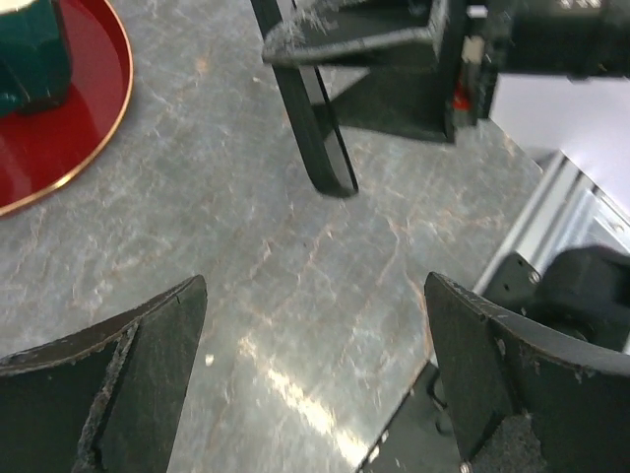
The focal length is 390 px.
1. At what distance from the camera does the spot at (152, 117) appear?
35.7 cm.
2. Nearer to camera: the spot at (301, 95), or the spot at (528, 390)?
The spot at (528, 390).
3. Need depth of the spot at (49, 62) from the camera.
27.8 cm.
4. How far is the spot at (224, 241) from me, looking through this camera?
34.0 cm.
